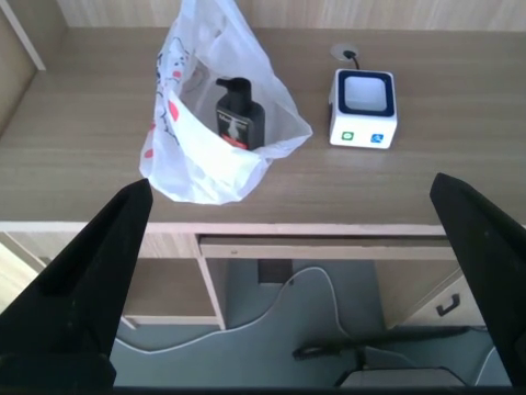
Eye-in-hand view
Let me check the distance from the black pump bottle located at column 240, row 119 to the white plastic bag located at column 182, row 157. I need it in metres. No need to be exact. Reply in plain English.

The white plastic bag located at column 182, row 157 lies at a distance from the black pump bottle located at column 240, row 119 of about 0.09 m.

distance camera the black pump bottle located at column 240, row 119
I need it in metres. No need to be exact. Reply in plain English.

Relative to the camera, the black pump bottle located at column 240, row 119 sits at a depth of 0.49 m.

